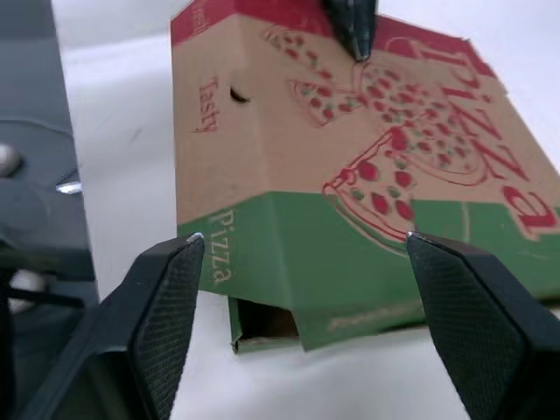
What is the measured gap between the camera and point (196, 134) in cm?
16.2

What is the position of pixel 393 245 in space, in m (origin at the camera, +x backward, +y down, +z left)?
(-0.138, 0.013, -0.045)

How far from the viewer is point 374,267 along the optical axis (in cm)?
12.9

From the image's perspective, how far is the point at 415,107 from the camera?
0.671 feet

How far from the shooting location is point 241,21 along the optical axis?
18.6 centimetres

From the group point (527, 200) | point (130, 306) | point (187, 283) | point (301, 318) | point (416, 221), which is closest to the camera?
point (130, 306)

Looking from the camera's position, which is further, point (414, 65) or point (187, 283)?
point (414, 65)

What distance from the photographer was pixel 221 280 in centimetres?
12.5

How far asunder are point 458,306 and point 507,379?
1.7 centimetres

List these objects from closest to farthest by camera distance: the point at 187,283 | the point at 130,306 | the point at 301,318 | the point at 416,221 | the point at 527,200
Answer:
the point at 130,306, the point at 187,283, the point at 301,318, the point at 416,221, the point at 527,200

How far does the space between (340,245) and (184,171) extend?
7.8cm

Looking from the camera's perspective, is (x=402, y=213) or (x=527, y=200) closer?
(x=402, y=213)

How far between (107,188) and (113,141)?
0.038 m

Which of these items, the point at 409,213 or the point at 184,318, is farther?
the point at 409,213

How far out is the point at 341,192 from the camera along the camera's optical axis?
145 mm

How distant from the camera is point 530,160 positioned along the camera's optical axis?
0.220 meters

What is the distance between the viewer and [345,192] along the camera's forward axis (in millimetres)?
146

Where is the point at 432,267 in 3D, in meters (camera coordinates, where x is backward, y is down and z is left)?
(-0.089, 0.014, -0.040)

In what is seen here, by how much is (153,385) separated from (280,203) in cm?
8.0

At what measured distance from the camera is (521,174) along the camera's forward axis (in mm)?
206

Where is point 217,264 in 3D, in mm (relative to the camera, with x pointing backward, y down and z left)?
(-128, 20, 24)

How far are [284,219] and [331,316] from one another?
0.038 m
